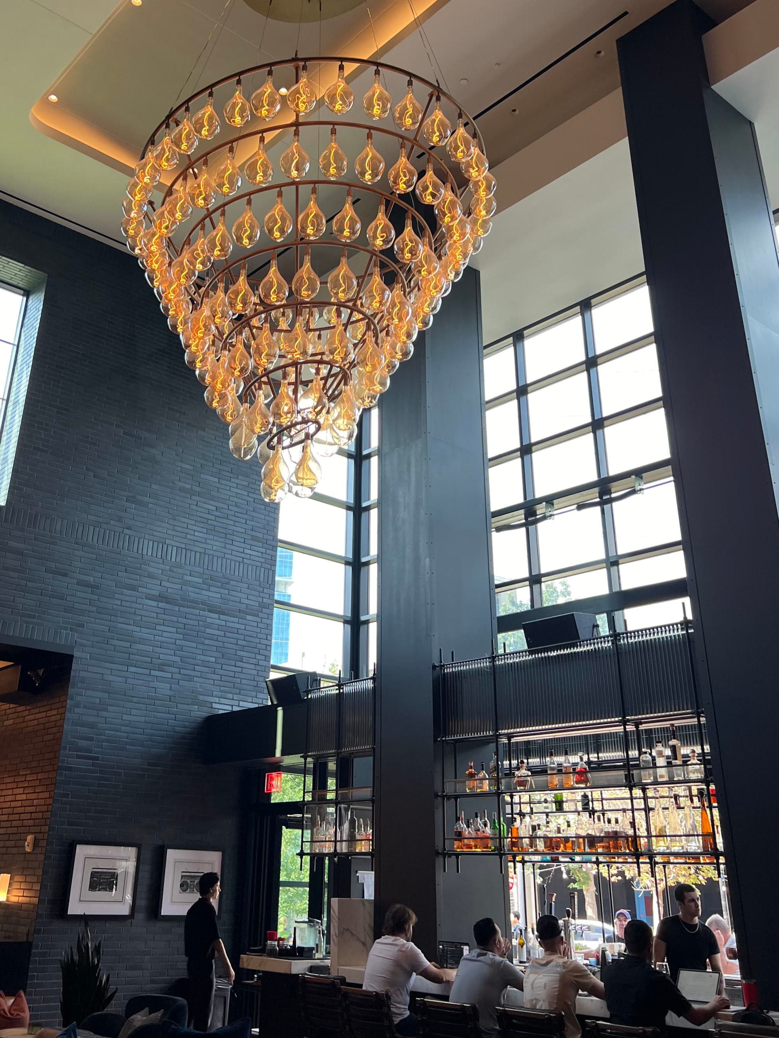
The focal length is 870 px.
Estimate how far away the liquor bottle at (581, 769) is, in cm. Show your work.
Endpoints: (582, 755), (582, 786)
Real size ≈ 20.1 cm
Size in the image = 786 − 755 = 31 px
Distance from the camera = focal length × real size / size in the image = 870 × 20.1 / 31 = 564.1 cm
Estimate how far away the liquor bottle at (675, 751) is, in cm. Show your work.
Endpoints: (672, 724), (678, 779)
Real size ≈ 33.9 cm
Size in the image = √((678 − 672)² + (779 − 724)²) = 55 px
Distance from the camera = focal length × real size / size in the image = 870 × 33.9 / 55 = 536.2 cm
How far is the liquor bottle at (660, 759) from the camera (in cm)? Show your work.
Endpoints: (658, 742), (663, 780)
Real size ≈ 23.9 cm
Size in the image = √((663 − 658)² + (780 − 742)²) = 38 px
Distance from the camera = focal length × real size / size in the image = 870 × 23.9 / 38 = 547.2 cm
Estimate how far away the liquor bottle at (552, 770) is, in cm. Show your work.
Endpoints: (552, 750), (552, 789)
Real size ≈ 26.1 cm
Size in the image = 789 − 750 = 39 px
Distance from the camera = focal length × real size / size in the image = 870 × 26.1 / 39 = 582.2 cm
